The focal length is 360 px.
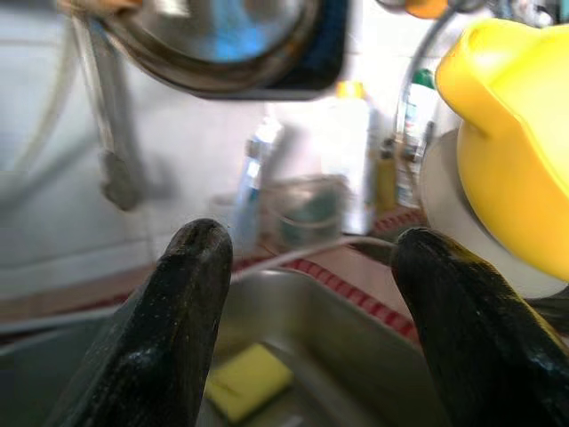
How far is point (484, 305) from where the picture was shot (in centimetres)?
6.3

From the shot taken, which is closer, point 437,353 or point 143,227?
point 437,353

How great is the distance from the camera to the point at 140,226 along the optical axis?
0.46m

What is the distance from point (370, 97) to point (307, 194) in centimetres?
26.5

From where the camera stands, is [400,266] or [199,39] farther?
[199,39]

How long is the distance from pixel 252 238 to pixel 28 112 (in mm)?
288

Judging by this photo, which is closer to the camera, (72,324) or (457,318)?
(457,318)

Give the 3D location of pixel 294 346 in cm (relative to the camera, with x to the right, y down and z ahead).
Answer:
(1.1, 18.2, 48.1)

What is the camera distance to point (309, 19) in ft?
1.46

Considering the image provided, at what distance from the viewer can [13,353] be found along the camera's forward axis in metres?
0.34

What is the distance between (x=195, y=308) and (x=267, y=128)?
1.305 ft

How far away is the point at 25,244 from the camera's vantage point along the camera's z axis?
400 mm

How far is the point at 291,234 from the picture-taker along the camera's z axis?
474mm

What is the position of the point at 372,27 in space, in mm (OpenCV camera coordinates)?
(142, -307, 591)

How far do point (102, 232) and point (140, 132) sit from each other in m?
0.13

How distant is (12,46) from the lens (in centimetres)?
35.5

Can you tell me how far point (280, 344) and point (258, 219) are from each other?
0.578 feet

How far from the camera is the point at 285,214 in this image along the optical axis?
467 millimetres

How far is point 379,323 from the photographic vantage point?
1.180 feet

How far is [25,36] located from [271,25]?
0.25 meters

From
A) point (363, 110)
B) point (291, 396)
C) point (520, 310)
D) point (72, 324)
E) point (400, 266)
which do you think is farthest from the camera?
point (363, 110)

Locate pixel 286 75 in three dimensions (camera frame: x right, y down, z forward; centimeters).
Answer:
(0.0, -18.4, 48.1)

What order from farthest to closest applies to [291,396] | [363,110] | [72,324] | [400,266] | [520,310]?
[363,110]
[291,396]
[72,324]
[400,266]
[520,310]
